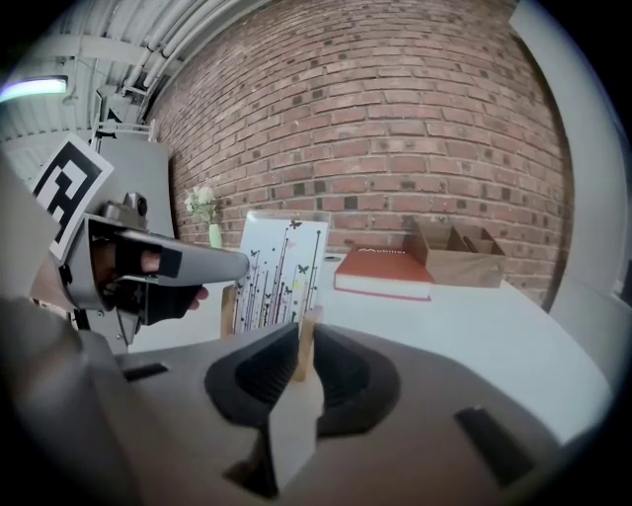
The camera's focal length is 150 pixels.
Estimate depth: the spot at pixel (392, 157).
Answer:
The estimated depth of the spot at pixel (392, 157) from the camera is 14.3 in.
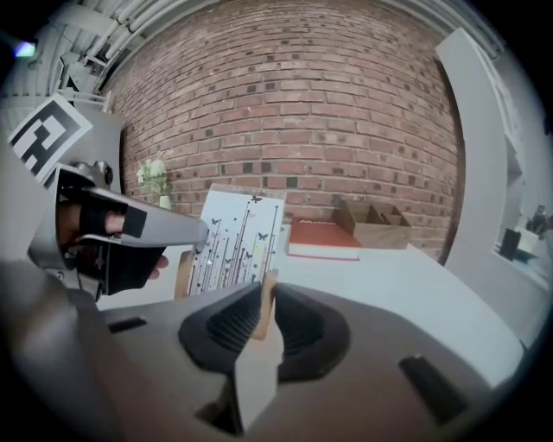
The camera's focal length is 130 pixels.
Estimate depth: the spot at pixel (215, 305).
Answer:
The estimated depth of the spot at pixel (215, 305) from the camera is 2.6 in.
